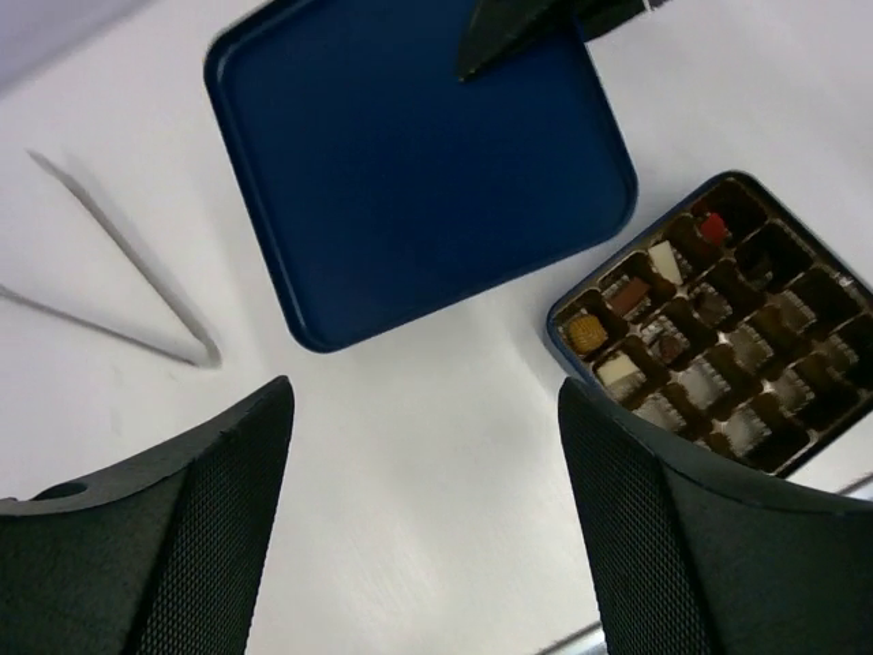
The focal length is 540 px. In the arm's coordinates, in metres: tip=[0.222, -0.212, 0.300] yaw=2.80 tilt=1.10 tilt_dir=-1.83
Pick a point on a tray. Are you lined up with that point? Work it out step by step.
Tray: at (746, 351)
Where the gripper would land, going straight down: (491, 428)
Offset right in the image: about 0.193 m
Offset up in the image: about 0.053 m
Image right, in the arm's axes = (cos(yaw), sin(yaw)) = (cos(2.80), sin(2.80)) = (-0.942, 0.335)
Image up, in the arm's axes = (-sin(yaw), cos(yaw)) = (-0.335, -0.942)
Move = offset right * image right + offset up * image up = 0.193 * (-0.942, 0.335) + 0.053 * (-0.335, -0.942) = (-0.200, 0.015) m
Target = tip + move = (0.222, -0.212) + (-0.200, 0.015) = (0.022, -0.197) m
Length of the move = sqrt((-0.200)^2 + 0.015^2) = 0.201 m
Lined up (within 0.02 m)? 0.201 >= 0.02, so no
